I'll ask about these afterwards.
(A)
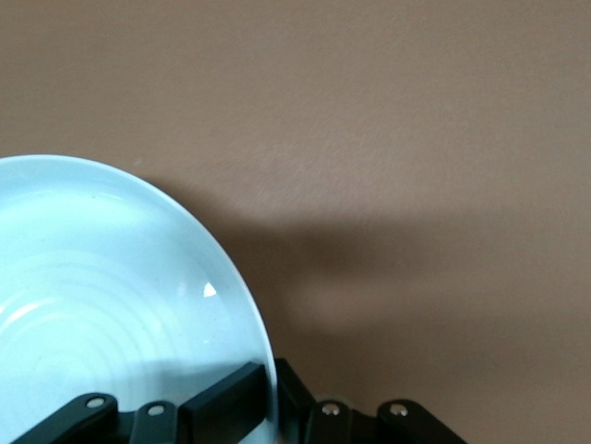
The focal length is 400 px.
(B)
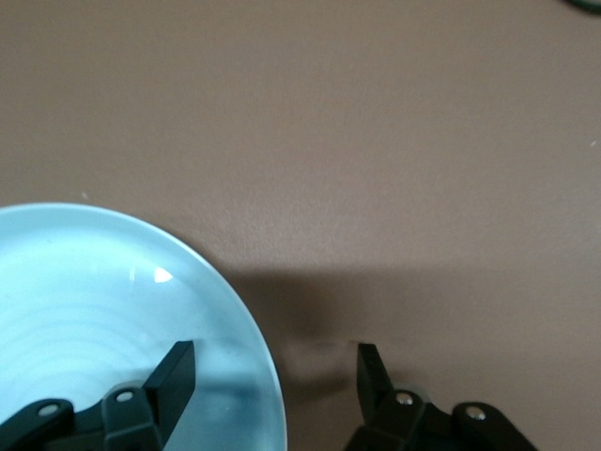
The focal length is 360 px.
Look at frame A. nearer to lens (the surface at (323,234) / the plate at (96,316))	plate at (96,316)
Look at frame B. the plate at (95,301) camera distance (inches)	6.0
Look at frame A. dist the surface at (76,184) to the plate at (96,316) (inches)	2.1
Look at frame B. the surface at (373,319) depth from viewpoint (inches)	6.4
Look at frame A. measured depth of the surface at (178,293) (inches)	6.4
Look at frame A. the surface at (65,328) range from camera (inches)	6.5
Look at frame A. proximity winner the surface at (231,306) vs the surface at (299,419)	surface at (299,419)
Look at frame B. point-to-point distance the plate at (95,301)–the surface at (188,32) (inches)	5.2
